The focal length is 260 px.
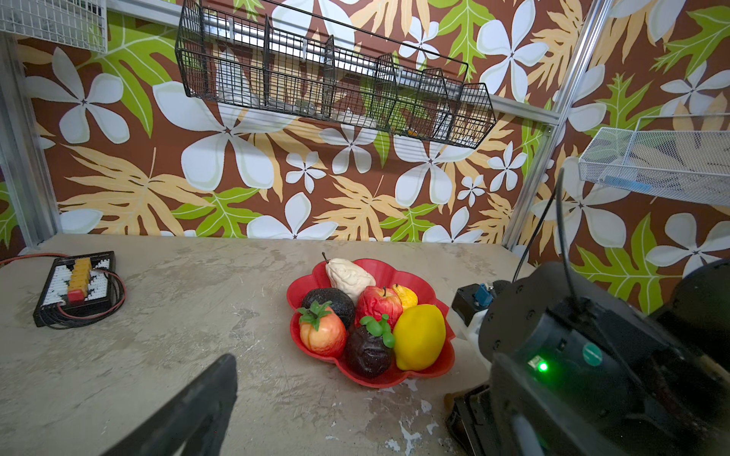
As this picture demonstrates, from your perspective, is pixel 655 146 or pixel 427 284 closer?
pixel 427 284

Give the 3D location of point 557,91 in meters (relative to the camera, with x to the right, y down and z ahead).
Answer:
(0.568, -0.366, 0.747)

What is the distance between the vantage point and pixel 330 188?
659 millimetres

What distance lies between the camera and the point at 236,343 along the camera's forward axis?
34.3 centimetres

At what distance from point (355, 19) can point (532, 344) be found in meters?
0.614

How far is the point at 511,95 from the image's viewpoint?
2.320ft

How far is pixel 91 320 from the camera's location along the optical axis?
327mm

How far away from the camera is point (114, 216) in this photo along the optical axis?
0.542 m

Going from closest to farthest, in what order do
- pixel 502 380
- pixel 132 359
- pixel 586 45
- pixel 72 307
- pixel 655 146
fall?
1. pixel 502 380
2. pixel 132 359
3. pixel 72 307
4. pixel 655 146
5. pixel 586 45

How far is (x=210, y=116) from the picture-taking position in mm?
525

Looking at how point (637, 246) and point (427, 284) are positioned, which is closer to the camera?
point (427, 284)

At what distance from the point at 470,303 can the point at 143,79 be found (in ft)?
2.124

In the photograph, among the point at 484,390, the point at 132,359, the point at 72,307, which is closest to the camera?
the point at 484,390

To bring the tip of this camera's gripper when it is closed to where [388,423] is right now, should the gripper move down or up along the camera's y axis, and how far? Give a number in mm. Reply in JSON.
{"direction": "down", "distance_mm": 157}

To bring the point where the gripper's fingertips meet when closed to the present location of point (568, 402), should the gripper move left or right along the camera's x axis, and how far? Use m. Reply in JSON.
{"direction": "right", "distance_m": 0.105}

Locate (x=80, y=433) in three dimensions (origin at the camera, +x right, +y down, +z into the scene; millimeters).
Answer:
(-256, 176, 231)

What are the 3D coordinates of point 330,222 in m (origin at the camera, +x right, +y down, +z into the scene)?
(-0.088, -0.008, 0.693)

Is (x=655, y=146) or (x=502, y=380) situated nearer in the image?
(x=502, y=380)

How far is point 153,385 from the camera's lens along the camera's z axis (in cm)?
27.8

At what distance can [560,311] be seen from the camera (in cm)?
13.2

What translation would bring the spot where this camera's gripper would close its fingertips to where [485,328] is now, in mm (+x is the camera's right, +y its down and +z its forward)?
(86, 17, 85)

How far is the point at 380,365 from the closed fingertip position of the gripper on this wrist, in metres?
0.239

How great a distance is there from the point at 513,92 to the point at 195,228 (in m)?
0.885

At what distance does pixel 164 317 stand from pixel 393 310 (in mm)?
324

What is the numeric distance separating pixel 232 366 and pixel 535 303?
0.156 m

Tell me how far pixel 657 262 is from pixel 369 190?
2.168 ft

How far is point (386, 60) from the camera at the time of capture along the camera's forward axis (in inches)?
22.04
